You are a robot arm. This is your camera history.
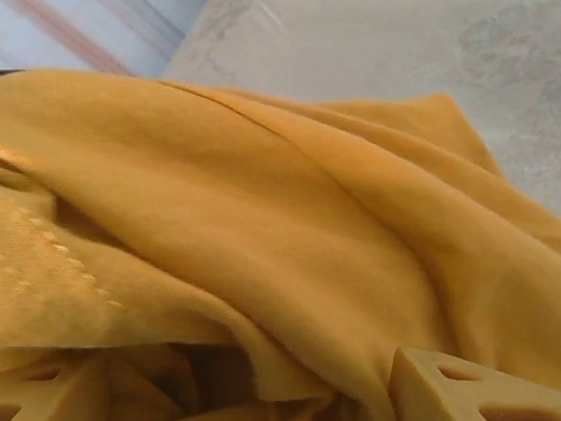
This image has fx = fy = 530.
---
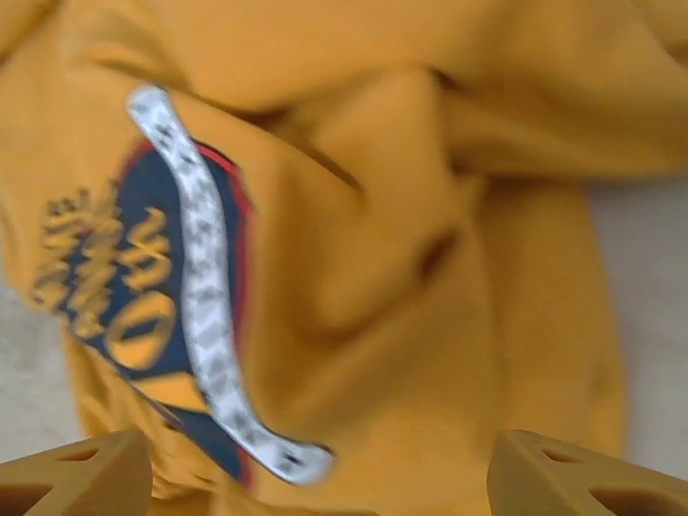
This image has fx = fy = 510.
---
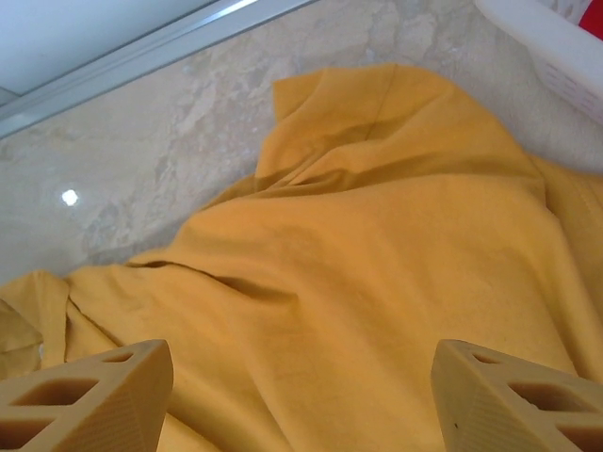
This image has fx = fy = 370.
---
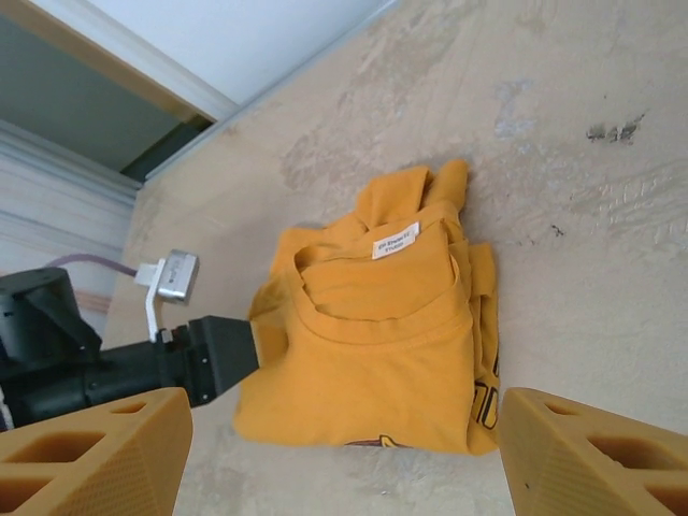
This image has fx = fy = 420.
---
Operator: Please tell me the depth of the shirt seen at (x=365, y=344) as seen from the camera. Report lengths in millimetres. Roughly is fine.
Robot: about 302 mm
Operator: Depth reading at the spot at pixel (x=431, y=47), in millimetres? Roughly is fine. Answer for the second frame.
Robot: about 137 mm
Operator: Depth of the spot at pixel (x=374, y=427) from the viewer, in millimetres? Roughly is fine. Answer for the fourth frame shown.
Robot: about 286 mm
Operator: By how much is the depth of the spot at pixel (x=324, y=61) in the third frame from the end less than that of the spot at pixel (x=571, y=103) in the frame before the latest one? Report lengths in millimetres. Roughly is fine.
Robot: 58 mm
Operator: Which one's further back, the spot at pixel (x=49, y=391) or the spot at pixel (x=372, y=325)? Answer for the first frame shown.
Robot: the spot at pixel (x=372, y=325)
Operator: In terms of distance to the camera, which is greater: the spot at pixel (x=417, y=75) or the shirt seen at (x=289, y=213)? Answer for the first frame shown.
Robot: the spot at pixel (x=417, y=75)
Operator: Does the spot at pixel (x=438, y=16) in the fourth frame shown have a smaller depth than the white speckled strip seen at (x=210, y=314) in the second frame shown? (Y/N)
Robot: N
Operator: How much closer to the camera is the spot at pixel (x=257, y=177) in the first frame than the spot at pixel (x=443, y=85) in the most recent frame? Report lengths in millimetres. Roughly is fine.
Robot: 289 mm
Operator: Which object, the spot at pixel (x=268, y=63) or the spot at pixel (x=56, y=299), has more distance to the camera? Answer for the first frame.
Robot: the spot at pixel (x=268, y=63)
